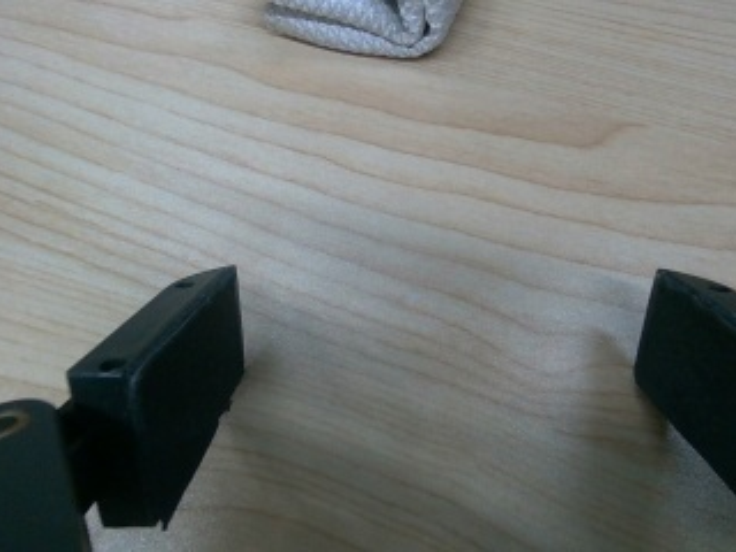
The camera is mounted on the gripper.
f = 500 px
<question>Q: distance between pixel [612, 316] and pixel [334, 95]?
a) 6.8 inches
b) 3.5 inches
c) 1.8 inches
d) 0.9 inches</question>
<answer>b</answer>
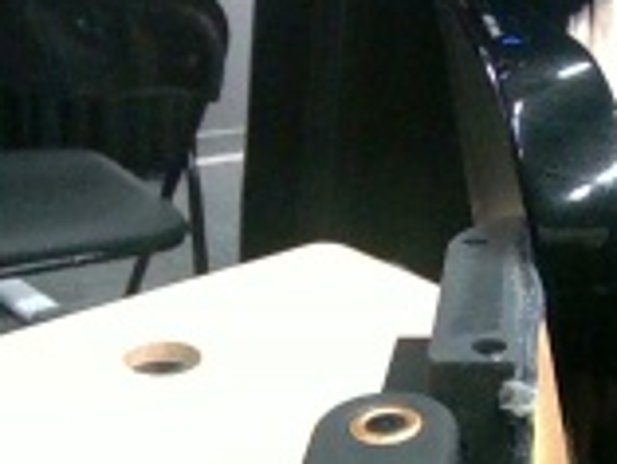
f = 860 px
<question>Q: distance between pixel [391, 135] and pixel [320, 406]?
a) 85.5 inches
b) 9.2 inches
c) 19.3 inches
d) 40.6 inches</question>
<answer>d</answer>
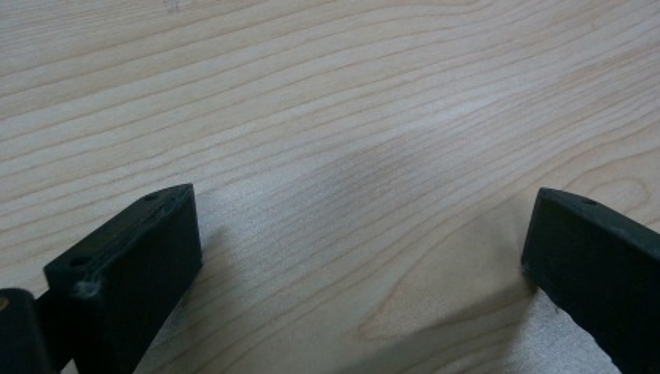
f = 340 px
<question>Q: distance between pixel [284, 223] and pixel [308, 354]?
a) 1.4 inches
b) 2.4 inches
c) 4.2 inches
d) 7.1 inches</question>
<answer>a</answer>
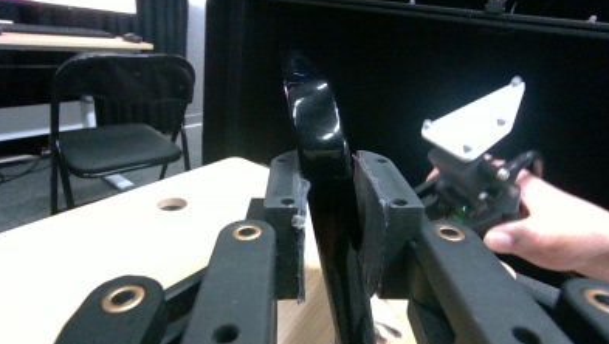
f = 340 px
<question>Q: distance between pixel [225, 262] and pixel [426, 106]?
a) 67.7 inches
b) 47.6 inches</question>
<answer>b</answer>
